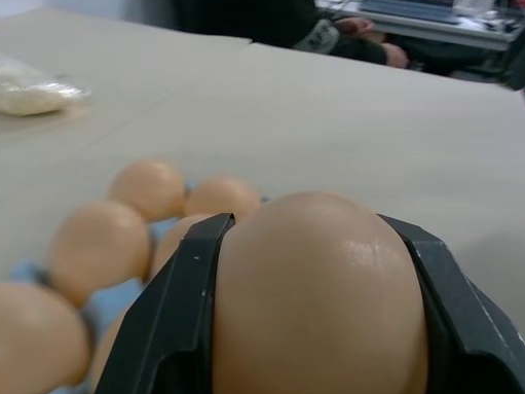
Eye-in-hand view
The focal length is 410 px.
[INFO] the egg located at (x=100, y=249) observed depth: 0.169 metres
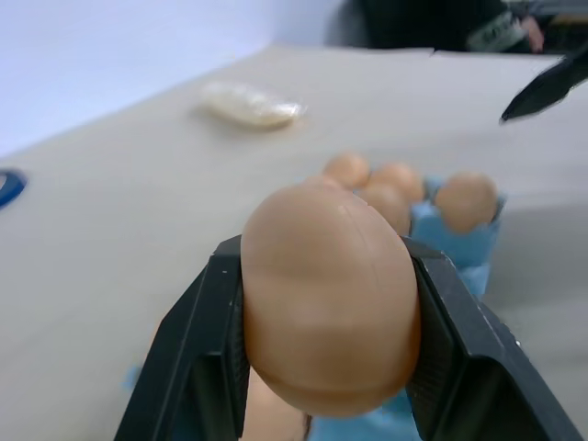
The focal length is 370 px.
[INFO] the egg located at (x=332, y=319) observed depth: 0.065 metres
